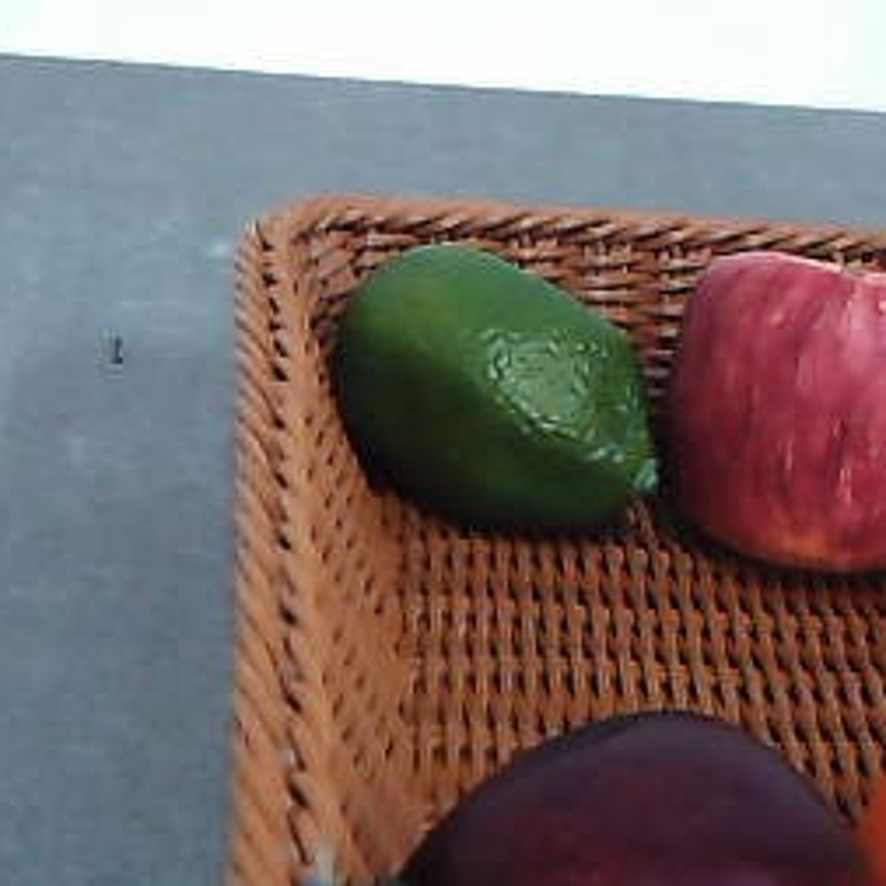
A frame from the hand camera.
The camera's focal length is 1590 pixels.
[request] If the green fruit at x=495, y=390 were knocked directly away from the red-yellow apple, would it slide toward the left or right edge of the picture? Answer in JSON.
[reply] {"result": "left"}
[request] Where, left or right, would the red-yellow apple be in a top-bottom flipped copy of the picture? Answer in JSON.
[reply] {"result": "right"}
